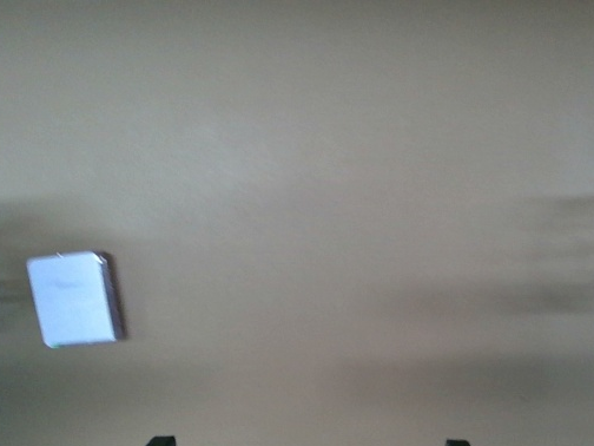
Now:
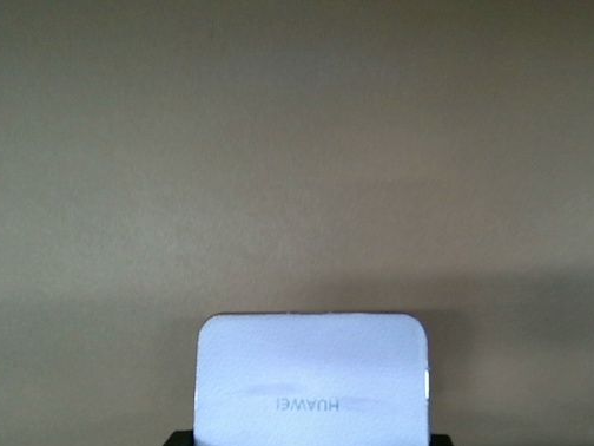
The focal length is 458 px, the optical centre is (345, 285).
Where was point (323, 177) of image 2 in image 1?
[493, 66]
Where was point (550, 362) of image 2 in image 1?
[593, 155]
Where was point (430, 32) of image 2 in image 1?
out of view
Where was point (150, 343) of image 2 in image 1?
[406, 145]
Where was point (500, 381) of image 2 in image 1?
[569, 164]
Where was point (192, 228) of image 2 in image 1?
[429, 90]
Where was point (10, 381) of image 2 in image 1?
[337, 163]
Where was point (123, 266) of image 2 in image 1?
[395, 108]
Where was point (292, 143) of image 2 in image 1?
[479, 49]
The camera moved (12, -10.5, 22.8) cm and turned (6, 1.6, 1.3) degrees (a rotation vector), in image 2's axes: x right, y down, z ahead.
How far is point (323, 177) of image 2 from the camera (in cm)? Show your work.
Same point in image 1: (493, 66)
Lens distortion: small
Corrected for the turn = (493, 66) rotated by (-6, -1.6, -1.3) degrees = (469, 121)
Parallax in x = 469 − 323 = 146 px
Pixels from centre = 469 − 345 = 124 px
Depth = (focal length × move right − pixels from centre × move ahead) ÷ parallax = (458 × 12 − 124 × 22.8) ÷ 146 = (5496 − 2827.2) ÷ 146 = 2668.8 ÷ 146 = 18.3 cm
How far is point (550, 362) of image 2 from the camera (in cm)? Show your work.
Same point in image 1: (593, 155)
Lens distortion: small
Corrected for the turn = (593, 155) rotated by (-6, -1.6, -1.3) degrees = (569, 202)
Parallax in y = 202 − 362 = -160 px
Pixels from centre = 202 − 285 = -83 px
Depth = (focal length × move down − pixels from centre × move ahead) ÷ parallax = (458 × (-10.5) − (-83) × 22.8) ÷ (-160) = (-4809 − (-1892.4)) ÷ (-160) = -2916.6 ÷ (-160) = 18.2 cm
